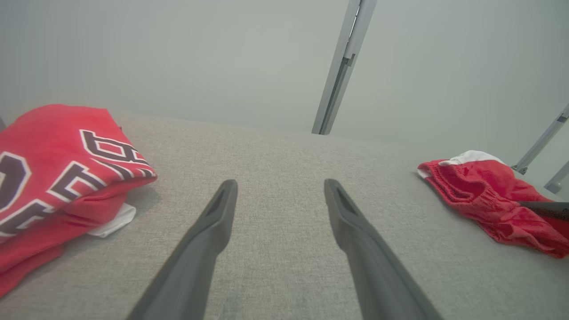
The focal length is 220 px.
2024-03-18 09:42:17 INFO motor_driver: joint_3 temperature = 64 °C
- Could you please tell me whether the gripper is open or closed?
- The gripper is open.
- Taking depth into account, what's the distance between pixel (305,45) and the spot at (484,195) (centimetres)? Round it.
- Looks like 52 cm.
- Find the real distance, not the image one, between pixel (136,145) and pixel (524,192). (Unit: centimetres) Round it.
- About 50 cm.
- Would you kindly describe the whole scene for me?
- A gripper's two dark fingers reach over a plain, light grey-beige surface. Red fabric with large lettering lies on the left, and a crumpled piece of red and white fabric lies on the right. Behind them is a pale backdrop with metal poles.
- Is distance camera to the spot at (484,195) smaller than 40 cm? (yes/no)
- Yes
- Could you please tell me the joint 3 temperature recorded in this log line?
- 64 °C
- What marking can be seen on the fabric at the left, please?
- Large white letters with dark outlines
